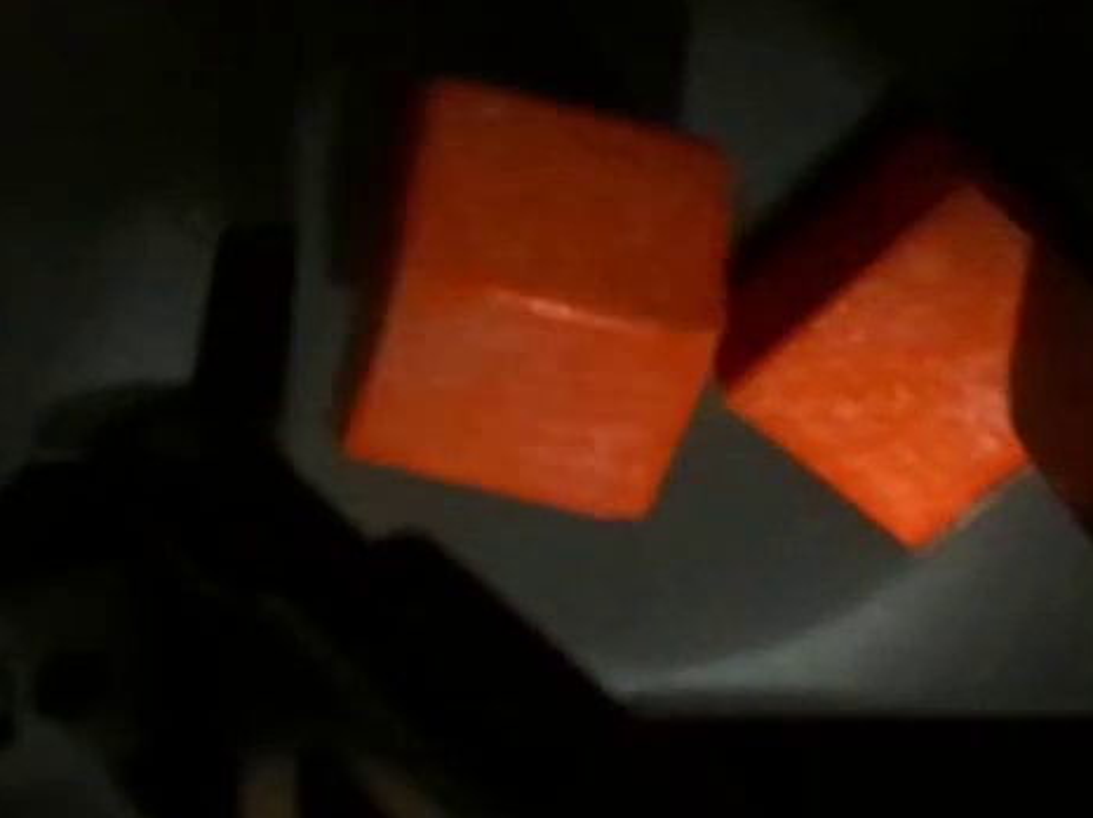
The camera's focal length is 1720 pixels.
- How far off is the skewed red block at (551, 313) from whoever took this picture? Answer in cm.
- That's 14.9 cm.
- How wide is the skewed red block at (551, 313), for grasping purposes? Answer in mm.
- Around 29 mm across.
